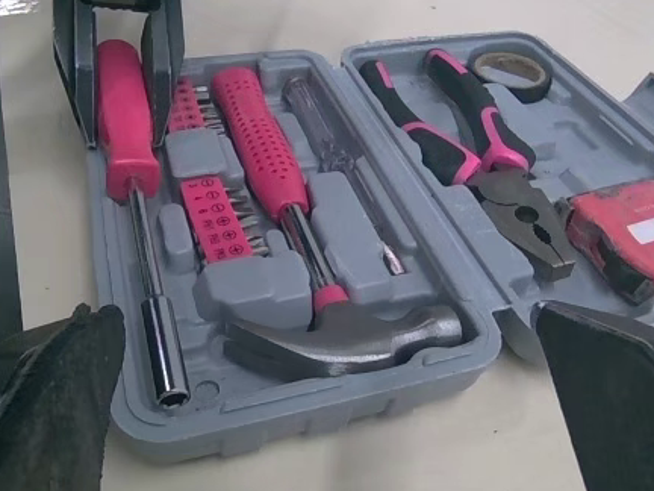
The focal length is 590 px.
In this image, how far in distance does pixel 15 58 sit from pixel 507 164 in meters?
0.26

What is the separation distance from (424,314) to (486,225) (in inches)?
2.12

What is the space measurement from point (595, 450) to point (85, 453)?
0.231ft

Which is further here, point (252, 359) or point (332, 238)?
point (332, 238)

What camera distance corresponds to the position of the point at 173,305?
7.66 inches

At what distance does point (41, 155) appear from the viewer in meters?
0.25

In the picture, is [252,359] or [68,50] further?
[68,50]

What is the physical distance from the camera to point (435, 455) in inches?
6.90

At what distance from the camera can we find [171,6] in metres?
0.24

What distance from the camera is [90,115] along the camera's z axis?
0.763ft

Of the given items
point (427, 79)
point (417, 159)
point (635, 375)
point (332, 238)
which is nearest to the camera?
point (635, 375)

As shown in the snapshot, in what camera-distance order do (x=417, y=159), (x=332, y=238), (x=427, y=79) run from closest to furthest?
(x=332, y=238) < (x=417, y=159) < (x=427, y=79)

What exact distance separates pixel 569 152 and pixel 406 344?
149 mm

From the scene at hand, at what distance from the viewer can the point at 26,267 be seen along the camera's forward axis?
209 millimetres

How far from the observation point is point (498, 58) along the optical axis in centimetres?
33.5

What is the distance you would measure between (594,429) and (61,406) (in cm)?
7.2

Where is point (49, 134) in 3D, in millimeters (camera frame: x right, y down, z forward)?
(-126, -50, 265)

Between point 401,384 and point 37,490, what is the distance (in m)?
0.12

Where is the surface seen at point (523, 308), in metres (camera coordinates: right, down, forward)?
(0.063, 0.020, 0.198)

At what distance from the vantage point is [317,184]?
0.774 feet

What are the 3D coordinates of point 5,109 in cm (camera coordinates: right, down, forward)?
(-15.3, -6.4, 27.6)

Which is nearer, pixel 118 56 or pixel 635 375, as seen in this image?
pixel 635 375

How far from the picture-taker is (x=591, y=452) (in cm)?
8.7
